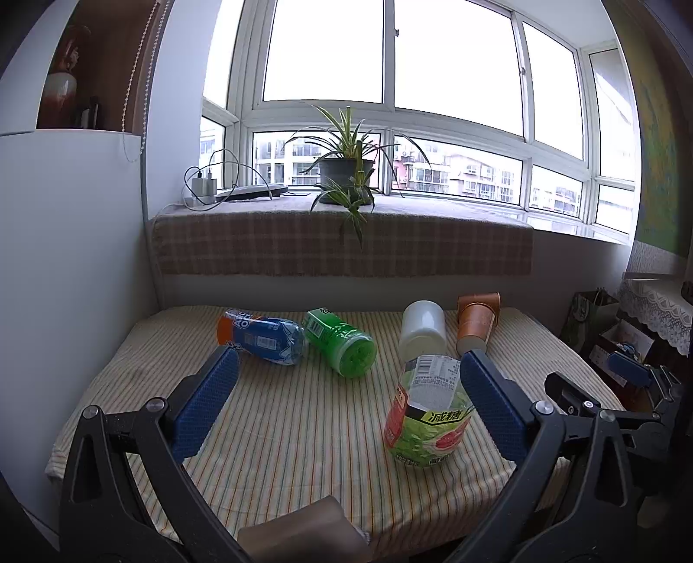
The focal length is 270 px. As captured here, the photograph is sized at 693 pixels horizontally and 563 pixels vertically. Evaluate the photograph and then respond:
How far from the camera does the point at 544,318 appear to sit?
0.67 m

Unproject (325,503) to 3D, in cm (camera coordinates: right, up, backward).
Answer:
(-2.0, -20.6, -17.3)

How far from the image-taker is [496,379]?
0.08m

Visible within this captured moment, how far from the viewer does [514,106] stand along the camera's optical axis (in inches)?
45.82

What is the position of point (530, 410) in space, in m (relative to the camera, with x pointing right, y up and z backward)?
(0.059, -0.044, -0.062)

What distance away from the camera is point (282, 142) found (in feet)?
3.84

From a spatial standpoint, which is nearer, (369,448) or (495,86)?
(369,448)

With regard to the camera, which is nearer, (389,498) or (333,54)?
(389,498)

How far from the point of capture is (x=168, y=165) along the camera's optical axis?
1.740 feet

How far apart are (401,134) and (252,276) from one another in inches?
41.46

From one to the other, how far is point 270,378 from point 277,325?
75mm

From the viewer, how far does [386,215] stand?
20.59 inches

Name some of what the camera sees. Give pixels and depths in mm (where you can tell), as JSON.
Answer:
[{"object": "copper paper cup", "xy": [477, 323], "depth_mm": 391}, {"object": "green cup", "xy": [340, 342], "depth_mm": 336}, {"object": "blue bottle cup", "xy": [260, 336], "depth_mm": 347}, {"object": "potted plant", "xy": [347, 173]}, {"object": "white cup", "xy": [422, 331], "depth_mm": 354}, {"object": "grapefruit label", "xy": [427, 412], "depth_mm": 188}]

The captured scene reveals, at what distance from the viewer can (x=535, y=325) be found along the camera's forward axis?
47.8 centimetres

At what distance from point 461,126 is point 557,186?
0.90 m

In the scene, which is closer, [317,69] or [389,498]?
[389,498]

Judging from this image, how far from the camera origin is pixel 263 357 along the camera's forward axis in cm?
35.4

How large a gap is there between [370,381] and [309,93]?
1.27 metres
